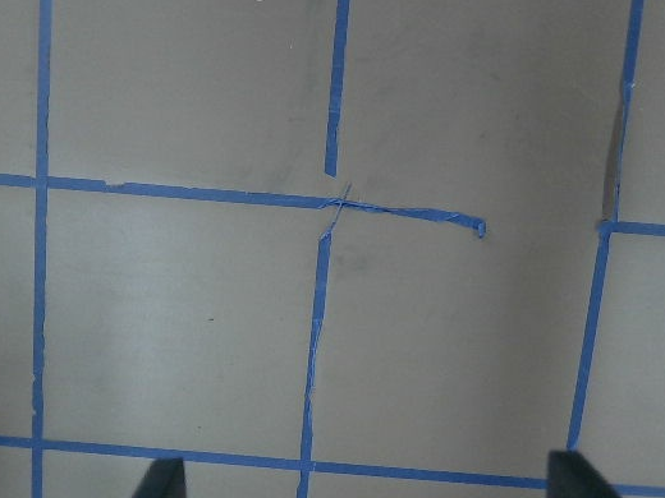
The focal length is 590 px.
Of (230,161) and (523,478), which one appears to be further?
(523,478)

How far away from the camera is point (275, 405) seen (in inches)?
20.74

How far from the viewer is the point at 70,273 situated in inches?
20.05

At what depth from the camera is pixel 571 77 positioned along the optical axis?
19.43 inches

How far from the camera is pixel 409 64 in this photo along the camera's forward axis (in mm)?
491

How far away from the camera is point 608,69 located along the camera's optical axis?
493 mm

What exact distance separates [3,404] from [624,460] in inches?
22.08

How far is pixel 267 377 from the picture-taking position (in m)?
0.524

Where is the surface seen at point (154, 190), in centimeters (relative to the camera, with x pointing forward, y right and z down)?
(50.1, -15.2, -4.9)

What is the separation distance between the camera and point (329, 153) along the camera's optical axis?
499 mm

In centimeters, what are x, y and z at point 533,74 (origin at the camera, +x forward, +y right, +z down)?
(49.3, 16.5, -14.3)

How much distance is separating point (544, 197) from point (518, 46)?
12.6 centimetres

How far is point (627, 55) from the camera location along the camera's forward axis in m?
0.492

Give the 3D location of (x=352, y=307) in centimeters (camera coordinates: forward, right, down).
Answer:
(51.6, 1.7, 5.1)

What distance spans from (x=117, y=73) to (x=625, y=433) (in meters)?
0.541

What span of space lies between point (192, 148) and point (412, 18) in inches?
8.27

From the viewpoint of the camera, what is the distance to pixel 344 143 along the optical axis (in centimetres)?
49.8

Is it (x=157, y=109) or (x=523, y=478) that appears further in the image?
(x=523, y=478)

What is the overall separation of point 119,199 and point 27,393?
196 mm

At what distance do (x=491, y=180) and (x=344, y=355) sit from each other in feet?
0.643
